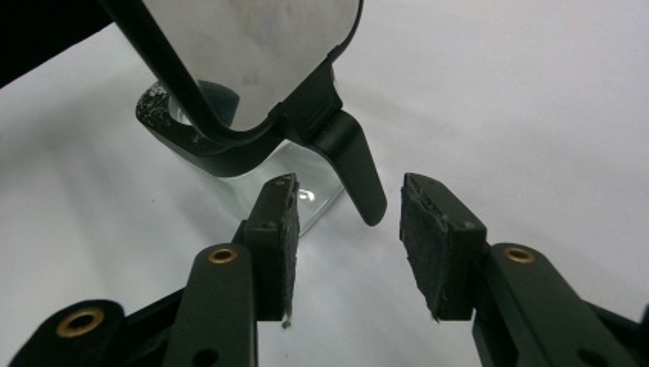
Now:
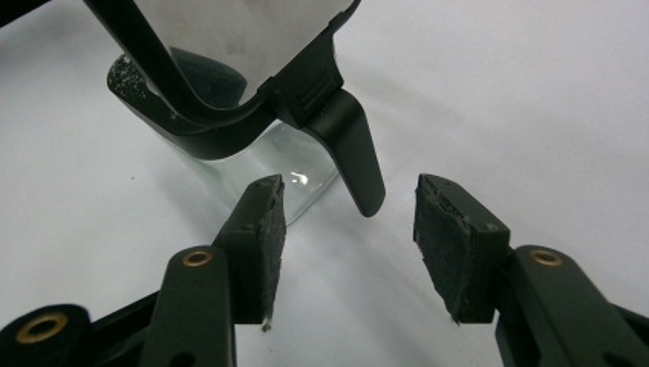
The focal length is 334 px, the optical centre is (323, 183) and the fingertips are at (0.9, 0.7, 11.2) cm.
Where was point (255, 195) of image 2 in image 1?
[272, 194]
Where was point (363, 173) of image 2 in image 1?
[365, 185]
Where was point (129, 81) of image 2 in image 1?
[155, 112]
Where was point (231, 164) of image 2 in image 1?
[245, 181]
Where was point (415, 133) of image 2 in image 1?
[413, 148]
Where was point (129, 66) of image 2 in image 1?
[154, 99]
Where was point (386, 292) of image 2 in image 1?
[392, 297]
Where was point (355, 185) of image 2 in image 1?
[358, 197]
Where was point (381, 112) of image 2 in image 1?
[380, 130]
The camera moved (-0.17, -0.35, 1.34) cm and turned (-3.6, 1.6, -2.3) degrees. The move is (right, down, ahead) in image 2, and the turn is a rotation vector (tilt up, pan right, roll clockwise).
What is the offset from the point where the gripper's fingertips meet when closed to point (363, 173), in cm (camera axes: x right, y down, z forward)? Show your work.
Match in image 1: (365, 185)
Lens distortion: small
Corrected for the turn = (365, 185) rotated by (3.6, -1.6, 2.3) degrees = (356, 166)
Disparity in x = 356 - 363 = -7 px, too small to triangulate
Depth by eye ≈ 12.0 cm
Right of the camera = (x - centre x) · depth / focal length = (363 - 323) · 12.0 / 334 = 1.4 cm
Down from the camera = (y - centre y) · depth / focal length = (173 - 183) · 12.0 / 334 = -0.4 cm
From the fingertips = (right, down, depth) - fingertips = (1.4, -0.4, 12.0) - (0.9, 0.7, 11.2) = (0.5, -1.1, 0.8) cm
Would closing now pinch that exact spot? maybe
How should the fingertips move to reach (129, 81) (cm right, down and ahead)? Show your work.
Match in image 1: (155, 112)
Lens distortion: small
Corrected for the turn = (155, 112) rotated by (3.6, -1.6, 2.3) degrees = (144, 81)
Disparity in x = 144 - 129 = 15 px
Pixels from centre = 144 - 323 = -179 px
Depth = (focal length · move right - pixels from centre · move ahead) / disparity = (334 · (-0.17) - (-179) · 1.34) / 15 = (-56.78 - (-239.86)) / 15 = 183.08 / 15 = 12.2 cm
Right of the camera = (x - centre x) · depth / focal length = (129 - 323) · 12.2 / 334 = -7.1 cm
Down from the camera = (y - centre y) · depth / focal length = (81 - 183) · 12.2 / 334 = -3.7 cm
From the fingertips = (right, down, depth) - fingertips = (-7.1, -3.7, 12.2) - (0.9, 0.7, 11.2) = (-8.0, -4.4, 1.0) cm
Would closing now pinch that exact spot? no
